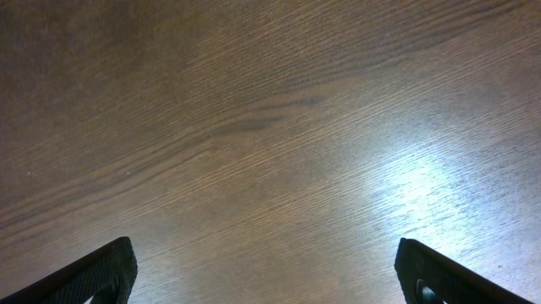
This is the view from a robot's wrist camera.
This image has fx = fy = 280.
how about the spot at (330, 220), is it farther than 30 centimeters from the camera
Return a boolean.
false
From where this photo was taken, how far away is the spot at (470, 247)? Use cm.
26.7 centimeters
Can you tell me whether the spot at (439, 274) or the spot at (342, 23) is closer to the camera?
the spot at (439, 274)
Could you tell me how far apart the spot at (470, 247) and the spot at (439, 274) really are? Use cm.
25.5 centimeters
If I'm looking through this camera, how far away is the spot at (195, 64)? Use cm.
22.0 centimeters
Which of these is closer to the viewer: the spot at (448, 28) or the spot at (317, 230)?
the spot at (448, 28)
Distance of the spot at (342, 23) relative to the spot at (448, 28)? Use cm.
8.4 centimeters
